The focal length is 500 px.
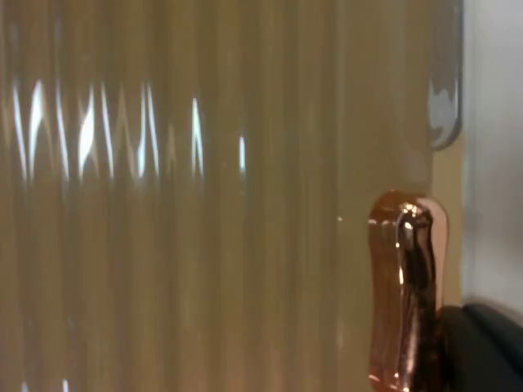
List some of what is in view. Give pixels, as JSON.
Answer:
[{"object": "ribbed amber lid", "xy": [164, 205]}]

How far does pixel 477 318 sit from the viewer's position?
0.109 metres

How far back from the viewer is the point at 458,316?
0.360ft

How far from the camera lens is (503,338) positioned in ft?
0.330

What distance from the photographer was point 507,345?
0.322 feet
